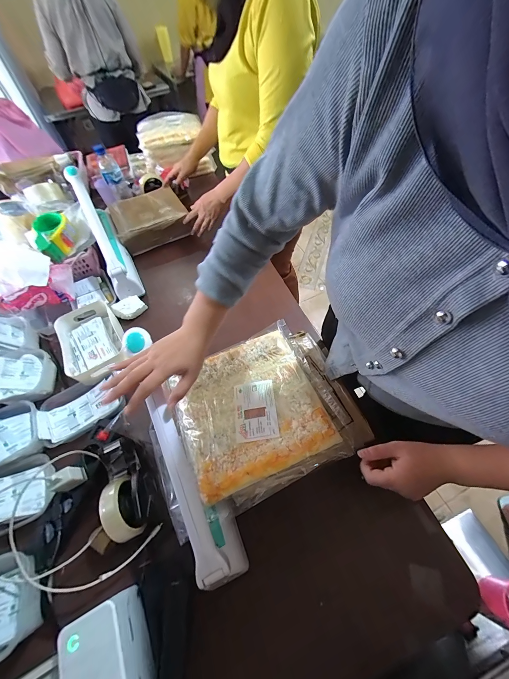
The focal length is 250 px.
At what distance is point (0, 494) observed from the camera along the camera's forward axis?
1.538 feet

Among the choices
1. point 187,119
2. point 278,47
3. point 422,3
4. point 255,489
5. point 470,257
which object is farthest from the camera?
point 187,119

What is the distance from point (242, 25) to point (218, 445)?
879mm

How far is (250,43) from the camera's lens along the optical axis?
1.833 feet

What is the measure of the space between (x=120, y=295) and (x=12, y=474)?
18.29 inches

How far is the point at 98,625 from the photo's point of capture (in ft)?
1.138

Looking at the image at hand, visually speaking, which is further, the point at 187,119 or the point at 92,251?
the point at 187,119

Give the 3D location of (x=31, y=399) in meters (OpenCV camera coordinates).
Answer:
(-0.505, 0.135, 0.574)

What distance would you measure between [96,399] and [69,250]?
0.468 meters

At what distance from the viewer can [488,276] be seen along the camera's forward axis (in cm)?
16.9

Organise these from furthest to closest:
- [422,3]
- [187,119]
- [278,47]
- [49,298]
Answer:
[187,119], [49,298], [278,47], [422,3]

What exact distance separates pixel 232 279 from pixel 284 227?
0.104 metres

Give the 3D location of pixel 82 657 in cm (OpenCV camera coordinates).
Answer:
(-22.5, 41.6, 33.2)

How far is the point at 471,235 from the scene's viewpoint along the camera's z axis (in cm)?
16.9

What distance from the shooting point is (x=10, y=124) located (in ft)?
3.110

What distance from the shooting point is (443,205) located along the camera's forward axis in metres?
0.172

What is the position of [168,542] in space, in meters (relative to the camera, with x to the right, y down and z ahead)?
(-0.156, 0.367, 0.458)

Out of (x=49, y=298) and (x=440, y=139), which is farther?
(x=49, y=298)

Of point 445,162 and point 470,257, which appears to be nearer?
point 445,162

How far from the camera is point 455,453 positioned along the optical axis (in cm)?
34.8

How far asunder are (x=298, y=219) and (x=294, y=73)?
0.514m

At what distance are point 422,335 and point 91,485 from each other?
60.9cm

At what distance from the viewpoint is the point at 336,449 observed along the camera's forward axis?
1.348 ft
